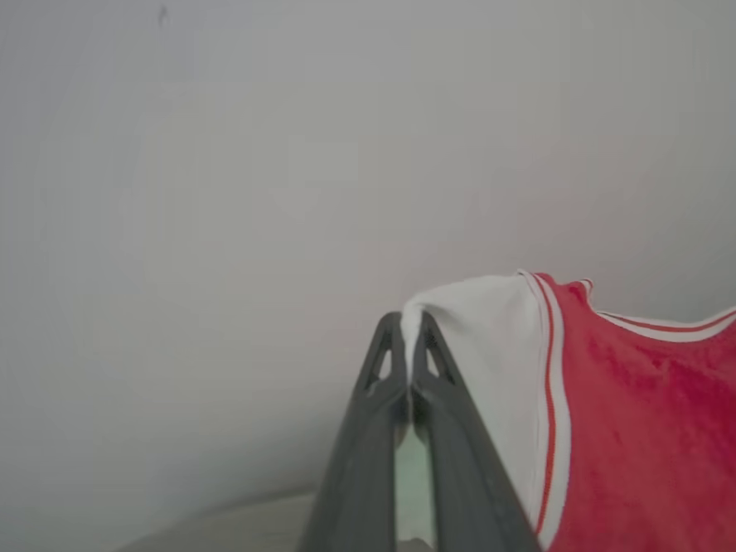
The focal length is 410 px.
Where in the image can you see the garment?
(709,424)

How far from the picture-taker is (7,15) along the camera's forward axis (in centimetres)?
23.5

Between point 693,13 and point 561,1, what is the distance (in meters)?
0.091

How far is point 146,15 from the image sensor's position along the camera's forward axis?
0.236 metres

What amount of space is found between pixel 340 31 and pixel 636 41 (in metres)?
0.193

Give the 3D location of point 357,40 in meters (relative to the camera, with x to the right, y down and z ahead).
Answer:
(-0.007, -0.146, 0.248)

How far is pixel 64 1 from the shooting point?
0.758ft

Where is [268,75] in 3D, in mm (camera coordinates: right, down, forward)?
(-63, -128, 260)

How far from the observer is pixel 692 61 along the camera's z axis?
0.250 meters

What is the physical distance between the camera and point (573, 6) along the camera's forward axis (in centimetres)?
23.2

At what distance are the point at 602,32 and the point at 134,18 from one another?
285 millimetres

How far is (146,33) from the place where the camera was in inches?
9.57

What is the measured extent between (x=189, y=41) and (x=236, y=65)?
1.11 inches

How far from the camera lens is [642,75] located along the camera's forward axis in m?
0.257

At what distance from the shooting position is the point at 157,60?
251 millimetres
